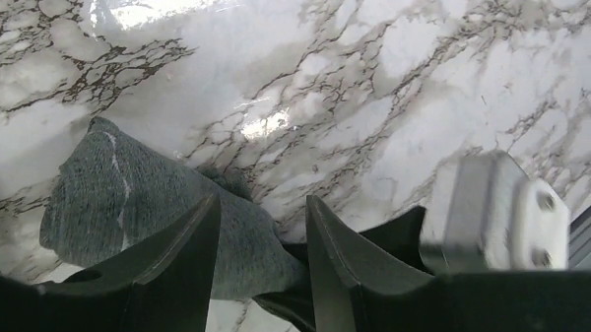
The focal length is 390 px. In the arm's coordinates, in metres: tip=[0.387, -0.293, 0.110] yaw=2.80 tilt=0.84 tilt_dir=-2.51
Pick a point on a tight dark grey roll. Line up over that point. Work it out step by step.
Tight dark grey roll: pixel (119, 191)
Going straight down, the gripper lands at: (186, 159)
Offset right in the image ≈ -0.042 m
Offset up in the image ≈ -0.003 m
Image right, in the arm's axes = (cos(yaw), sin(yaw)) = (cos(2.80), sin(2.80)) = (-0.942, 0.335)
Image up, in the arm's axes = (-sin(yaw), cos(yaw)) = (-0.335, -0.942)
Move = offset right × image right + offset up × image up = -0.042 × (-0.942, 0.335) + (-0.003) × (-0.335, -0.942) = (0.041, -0.011) m
Target = tip + move = (0.387, -0.293) + (0.041, -0.011) = (0.428, -0.304) m
Length of the move = √(0.041² + (-0.011)²) = 0.042 m
Lined up before the move (within 0.02 m)? 0.042 ≥ 0.02, so no
